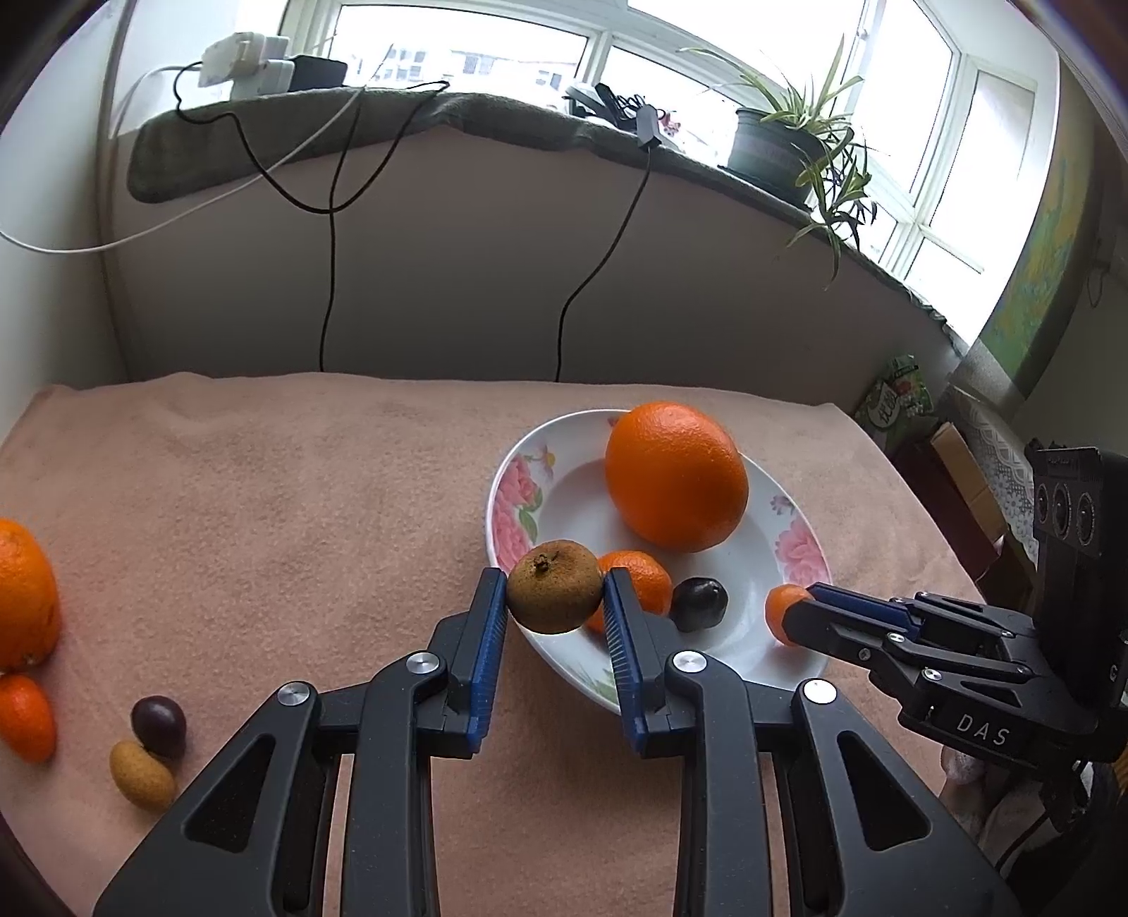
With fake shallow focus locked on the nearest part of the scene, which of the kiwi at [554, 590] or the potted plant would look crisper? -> the kiwi
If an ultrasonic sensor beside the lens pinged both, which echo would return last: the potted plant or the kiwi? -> the potted plant
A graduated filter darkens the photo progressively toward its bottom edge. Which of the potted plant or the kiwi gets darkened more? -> the kiwi
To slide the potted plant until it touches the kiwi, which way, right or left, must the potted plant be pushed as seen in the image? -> left
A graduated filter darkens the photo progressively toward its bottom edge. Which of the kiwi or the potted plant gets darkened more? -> the kiwi
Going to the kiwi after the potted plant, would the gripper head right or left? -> left
